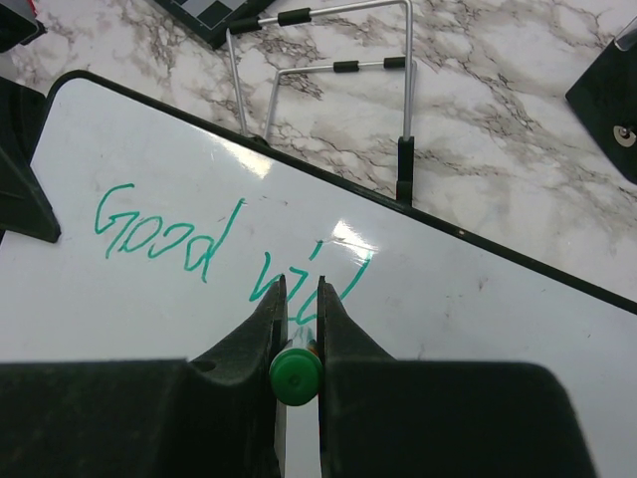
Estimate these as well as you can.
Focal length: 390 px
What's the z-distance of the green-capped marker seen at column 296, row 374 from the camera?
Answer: Around 78 mm.
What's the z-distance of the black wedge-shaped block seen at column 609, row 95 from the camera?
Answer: Around 298 mm.
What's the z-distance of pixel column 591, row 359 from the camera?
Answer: Around 202 mm.
